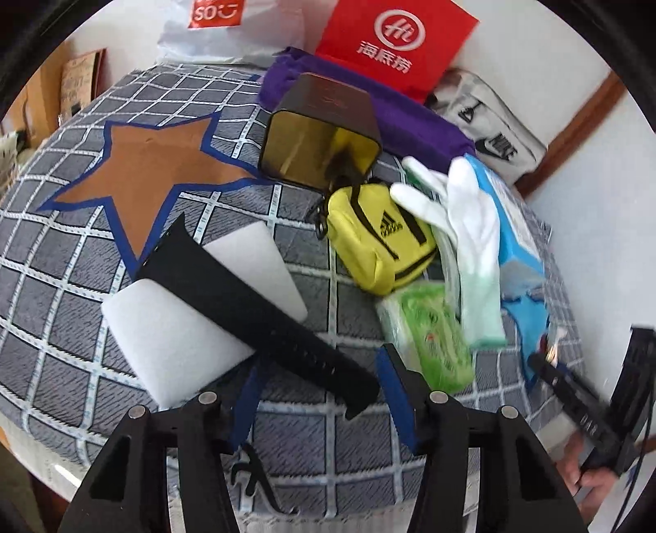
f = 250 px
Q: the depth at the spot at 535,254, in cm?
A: ~19.8 centimeters
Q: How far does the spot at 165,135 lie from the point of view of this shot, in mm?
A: ~158 millimeters
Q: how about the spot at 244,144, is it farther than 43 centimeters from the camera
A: Nope
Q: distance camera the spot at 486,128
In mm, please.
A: ~360 millimeters
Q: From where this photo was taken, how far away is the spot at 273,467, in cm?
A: ~9.7 centimeters
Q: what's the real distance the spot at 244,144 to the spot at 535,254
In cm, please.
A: ~30.6 centimeters
